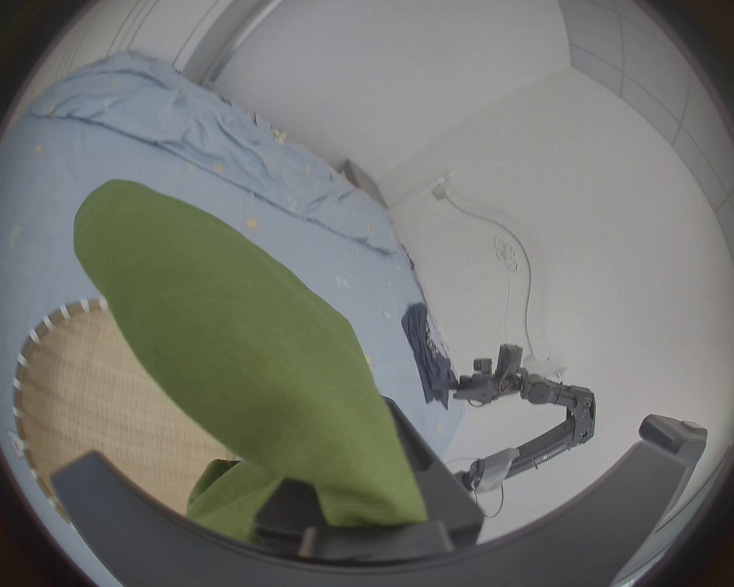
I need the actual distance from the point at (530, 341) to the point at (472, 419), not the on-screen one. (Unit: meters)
0.535
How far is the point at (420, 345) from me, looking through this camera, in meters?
0.809
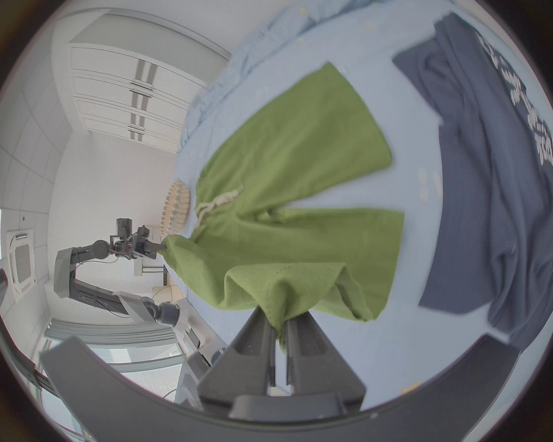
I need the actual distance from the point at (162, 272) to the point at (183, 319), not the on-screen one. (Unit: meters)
3.378
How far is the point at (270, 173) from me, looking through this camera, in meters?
0.234
